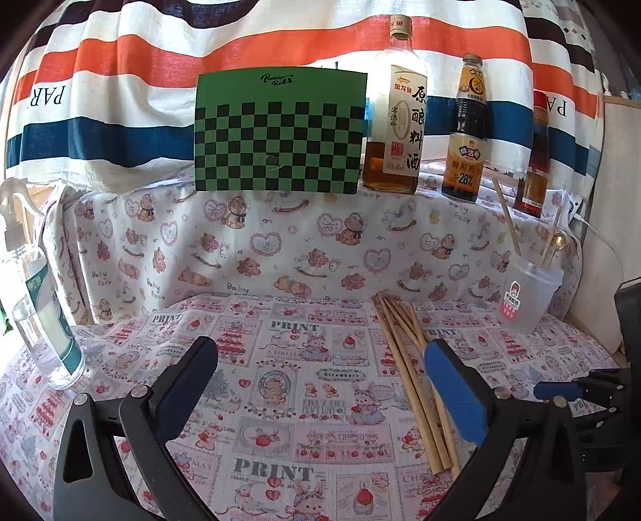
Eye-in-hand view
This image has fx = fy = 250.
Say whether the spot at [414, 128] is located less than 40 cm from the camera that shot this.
Yep
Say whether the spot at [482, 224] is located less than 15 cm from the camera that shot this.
Nope
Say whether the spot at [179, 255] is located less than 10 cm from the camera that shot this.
Nope
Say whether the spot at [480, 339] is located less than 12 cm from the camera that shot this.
Nope
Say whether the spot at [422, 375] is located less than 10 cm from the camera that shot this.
Nope
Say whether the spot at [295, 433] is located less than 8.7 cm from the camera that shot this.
Nope
